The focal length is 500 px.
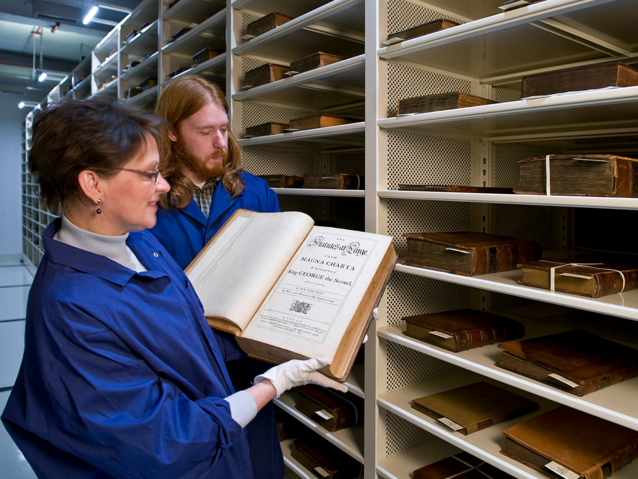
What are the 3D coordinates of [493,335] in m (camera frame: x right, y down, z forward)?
(0.58, 0.32, 1.64)

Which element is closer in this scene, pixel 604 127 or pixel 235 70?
pixel 604 127

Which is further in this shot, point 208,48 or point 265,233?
point 208,48

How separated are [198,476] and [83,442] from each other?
229 mm

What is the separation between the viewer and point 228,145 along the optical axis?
1839mm

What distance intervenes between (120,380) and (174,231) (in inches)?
34.4

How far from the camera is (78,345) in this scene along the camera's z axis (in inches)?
34.6

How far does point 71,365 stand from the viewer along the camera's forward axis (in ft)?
2.86

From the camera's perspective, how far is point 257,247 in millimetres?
1435

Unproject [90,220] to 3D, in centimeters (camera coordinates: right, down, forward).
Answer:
(-46, -4, 99)

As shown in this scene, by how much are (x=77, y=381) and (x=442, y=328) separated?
1.10 metres

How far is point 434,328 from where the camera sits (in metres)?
1.61

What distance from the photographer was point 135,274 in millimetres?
1015

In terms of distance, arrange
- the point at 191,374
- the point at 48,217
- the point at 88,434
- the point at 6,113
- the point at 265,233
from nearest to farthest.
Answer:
the point at 88,434
the point at 191,374
the point at 265,233
the point at 48,217
the point at 6,113

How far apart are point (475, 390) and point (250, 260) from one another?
0.99 meters

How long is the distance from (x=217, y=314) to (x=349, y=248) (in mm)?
394

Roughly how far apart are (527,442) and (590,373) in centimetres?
25

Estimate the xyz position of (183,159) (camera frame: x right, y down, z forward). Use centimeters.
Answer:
(-48, -29, 176)

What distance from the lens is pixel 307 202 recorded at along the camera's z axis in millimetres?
2857

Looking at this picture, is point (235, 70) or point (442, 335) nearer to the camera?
point (442, 335)

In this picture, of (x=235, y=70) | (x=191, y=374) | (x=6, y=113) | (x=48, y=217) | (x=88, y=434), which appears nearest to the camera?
(x=88, y=434)

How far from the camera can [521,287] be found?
1308mm

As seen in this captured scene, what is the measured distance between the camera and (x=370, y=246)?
134cm
